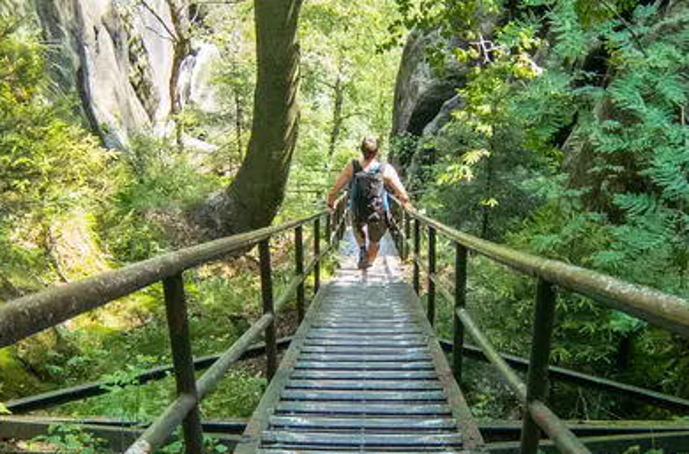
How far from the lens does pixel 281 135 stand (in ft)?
29.2

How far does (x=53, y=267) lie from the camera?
776 centimetres

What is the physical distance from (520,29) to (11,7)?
28.4 feet

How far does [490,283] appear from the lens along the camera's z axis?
630cm

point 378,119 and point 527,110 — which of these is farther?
point 378,119

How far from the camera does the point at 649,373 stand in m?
5.32

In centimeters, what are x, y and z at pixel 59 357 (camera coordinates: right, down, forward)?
(-289, 131, 618)

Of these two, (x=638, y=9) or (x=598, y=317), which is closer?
(x=638, y=9)

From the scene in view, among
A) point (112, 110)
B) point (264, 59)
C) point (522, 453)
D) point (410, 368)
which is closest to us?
point (522, 453)

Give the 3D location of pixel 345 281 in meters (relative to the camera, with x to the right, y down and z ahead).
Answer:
(0.03, 0.79, 8.66)

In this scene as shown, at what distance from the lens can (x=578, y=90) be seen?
3223 mm

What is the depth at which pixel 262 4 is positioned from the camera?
24.1 feet

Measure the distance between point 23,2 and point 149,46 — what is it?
13.6 meters

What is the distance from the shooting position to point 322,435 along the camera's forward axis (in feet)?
10.7

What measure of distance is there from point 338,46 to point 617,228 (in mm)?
19183

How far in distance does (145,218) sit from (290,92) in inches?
158

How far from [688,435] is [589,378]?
104 cm

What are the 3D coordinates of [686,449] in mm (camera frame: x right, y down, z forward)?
(2205, 1423, 3703)

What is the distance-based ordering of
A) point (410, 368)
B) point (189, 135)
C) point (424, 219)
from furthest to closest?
point (189, 135) > point (424, 219) > point (410, 368)

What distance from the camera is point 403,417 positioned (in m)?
3.52

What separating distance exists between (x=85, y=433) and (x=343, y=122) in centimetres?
2721

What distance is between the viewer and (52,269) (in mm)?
7774

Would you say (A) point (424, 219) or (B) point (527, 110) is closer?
(B) point (527, 110)
